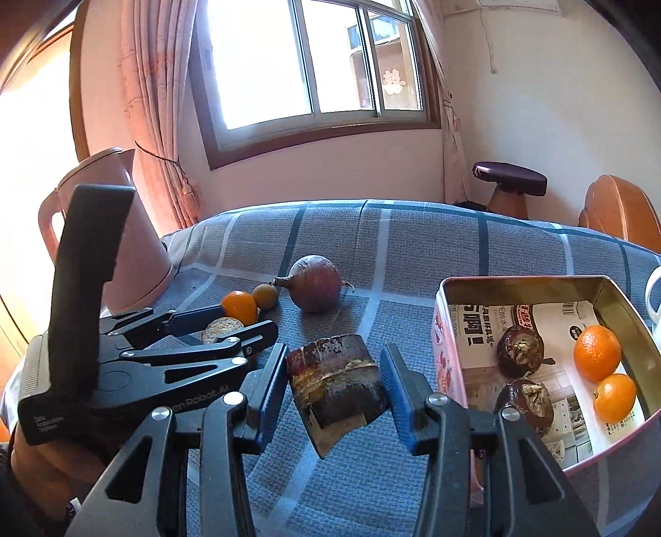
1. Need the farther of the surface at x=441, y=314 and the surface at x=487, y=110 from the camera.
the surface at x=487, y=110
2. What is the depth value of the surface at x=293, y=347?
0.205 m
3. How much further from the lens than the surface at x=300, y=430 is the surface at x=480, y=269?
0.074 m
